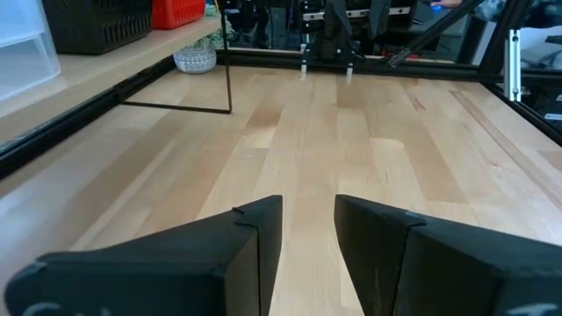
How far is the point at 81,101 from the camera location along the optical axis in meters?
0.17

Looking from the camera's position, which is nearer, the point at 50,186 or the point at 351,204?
the point at 351,204

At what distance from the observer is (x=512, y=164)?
39.0cm

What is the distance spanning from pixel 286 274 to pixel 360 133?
11.21 inches

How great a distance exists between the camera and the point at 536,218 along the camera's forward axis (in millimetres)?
299

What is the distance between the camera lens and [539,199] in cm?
32.5

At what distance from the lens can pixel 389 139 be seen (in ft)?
1.44

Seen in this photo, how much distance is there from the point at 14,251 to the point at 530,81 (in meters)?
1.00

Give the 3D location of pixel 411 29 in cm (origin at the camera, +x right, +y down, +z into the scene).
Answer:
(20.9, -21.6, 46.2)

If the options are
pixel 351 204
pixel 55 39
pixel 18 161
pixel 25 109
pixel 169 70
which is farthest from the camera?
pixel 169 70

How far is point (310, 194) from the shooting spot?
1.043 ft

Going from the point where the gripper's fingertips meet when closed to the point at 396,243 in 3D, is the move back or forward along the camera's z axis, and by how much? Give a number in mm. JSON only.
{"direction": "back", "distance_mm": 46}

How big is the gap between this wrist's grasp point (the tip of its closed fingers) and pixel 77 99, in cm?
16.0

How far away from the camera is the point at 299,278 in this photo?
22.6cm

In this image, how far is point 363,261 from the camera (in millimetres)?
78

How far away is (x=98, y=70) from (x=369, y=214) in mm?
203

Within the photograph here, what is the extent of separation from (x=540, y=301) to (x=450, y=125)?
0.52m

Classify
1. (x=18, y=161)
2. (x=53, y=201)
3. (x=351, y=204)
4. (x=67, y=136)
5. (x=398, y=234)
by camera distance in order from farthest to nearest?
1. (x=67, y=136)
2. (x=18, y=161)
3. (x=53, y=201)
4. (x=351, y=204)
5. (x=398, y=234)

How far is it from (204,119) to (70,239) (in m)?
0.26

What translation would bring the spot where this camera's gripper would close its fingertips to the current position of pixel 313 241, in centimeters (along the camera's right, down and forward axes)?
(1.7, 5.4, 14.9)

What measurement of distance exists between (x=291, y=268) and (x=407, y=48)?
2.054 feet

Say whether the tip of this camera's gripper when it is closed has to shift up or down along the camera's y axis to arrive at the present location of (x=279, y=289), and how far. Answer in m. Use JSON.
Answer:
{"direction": "down", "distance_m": 0.079}

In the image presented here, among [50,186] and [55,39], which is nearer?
[55,39]

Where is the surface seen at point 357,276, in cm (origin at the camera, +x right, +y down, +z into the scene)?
(2.2, 3.4, 8.3)

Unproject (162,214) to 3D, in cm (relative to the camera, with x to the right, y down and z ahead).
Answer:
(-12.0, 5.3, 28.2)

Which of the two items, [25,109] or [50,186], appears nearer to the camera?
[25,109]

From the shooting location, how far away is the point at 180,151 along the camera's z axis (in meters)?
0.38
